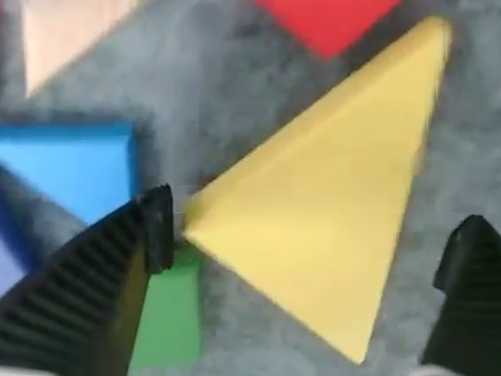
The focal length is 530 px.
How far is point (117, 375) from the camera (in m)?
0.093
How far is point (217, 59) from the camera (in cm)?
11.2
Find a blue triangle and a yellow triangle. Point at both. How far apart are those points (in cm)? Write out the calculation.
Blue triangle: at (82, 166), depth ≈ 11.7 cm
Yellow triangle: at (302, 218), depth ≈ 11.0 cm
Offset in the image plane ≈ 4.8 cm
Depth offset = 11.7 - 11.0 = 0.7 cm
Straight-line distance = sqrt(offset in the image plane^2 + depth offset^2) = sqrt(4.8^2 + 0.7^2) = 4.9 cm
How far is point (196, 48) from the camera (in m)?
0.111
